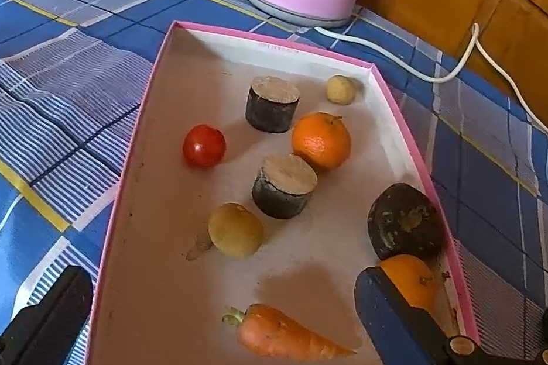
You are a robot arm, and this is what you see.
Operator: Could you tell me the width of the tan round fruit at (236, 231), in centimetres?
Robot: 2.8cm
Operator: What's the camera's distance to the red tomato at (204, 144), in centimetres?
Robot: 20.1cm
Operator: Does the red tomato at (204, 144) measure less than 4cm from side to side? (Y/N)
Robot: Y
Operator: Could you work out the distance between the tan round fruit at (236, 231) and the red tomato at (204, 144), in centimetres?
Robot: 5.7cm
